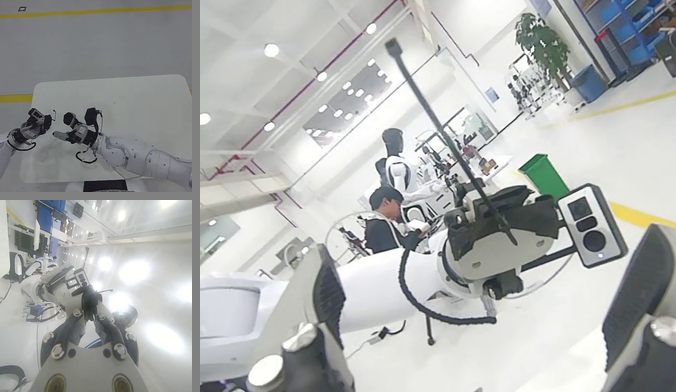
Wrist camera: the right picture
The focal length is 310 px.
i need the depth for the spot at pixel (x=663, y=9)
A) 3.5 feet B) 6.3 feet C) 11.1 feet D) 19.8 feet
=> C
what is distance of the spot at pixel (x=657, y=163) to the camera
A) 14.2 feet B) 6.5 feet
=> B
Could you estimate how far the spot at pixel (x=479, y=355) is from the camera?
A) 2.9 feet B) 5.6 feet
=> B
Could you estimate how far the spot at pixel (x=596, y=32) is from the camera?
A) 14.0 feet B) 26.0 feet
=> A
i need the depth for the spot at pixel (x=343, y=193)
A) 22.1 feet B) 47.7 feet
=> A
